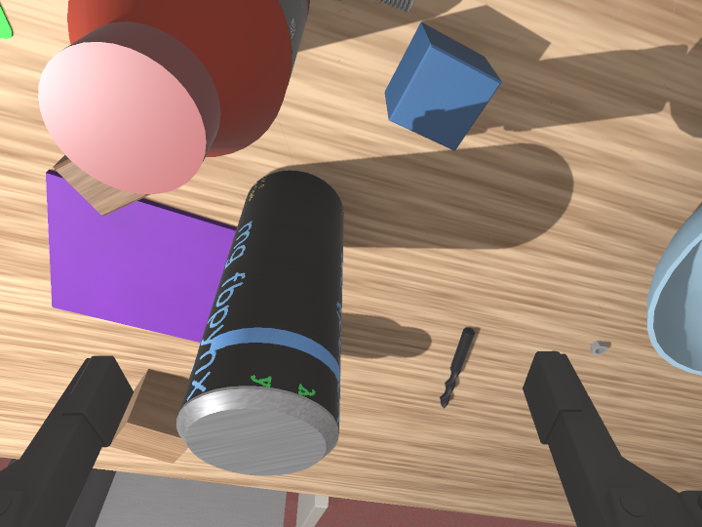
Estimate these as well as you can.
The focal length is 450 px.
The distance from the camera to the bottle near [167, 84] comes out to 0.080 metres.
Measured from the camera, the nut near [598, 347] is 0.318 metres away.
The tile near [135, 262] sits 0.267 metres from the camera.
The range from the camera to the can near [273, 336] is 0.146 metres.
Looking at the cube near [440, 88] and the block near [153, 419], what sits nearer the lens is the cube.
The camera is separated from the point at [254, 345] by 0.142 metres.
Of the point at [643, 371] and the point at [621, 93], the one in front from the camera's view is the point at [621, 93].
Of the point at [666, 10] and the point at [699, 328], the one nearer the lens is the point at [666, 10].
